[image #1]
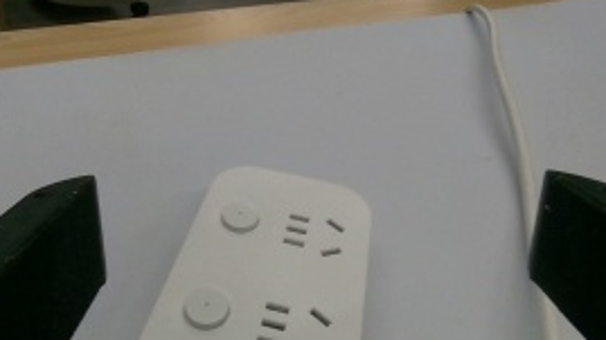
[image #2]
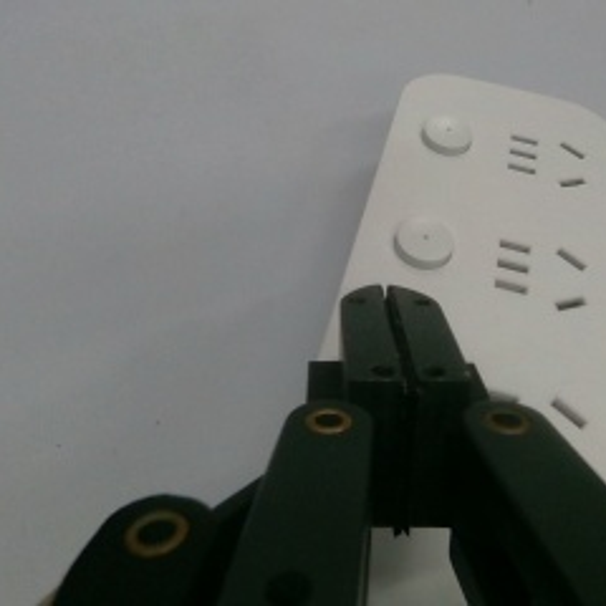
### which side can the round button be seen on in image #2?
right

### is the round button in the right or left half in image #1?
left

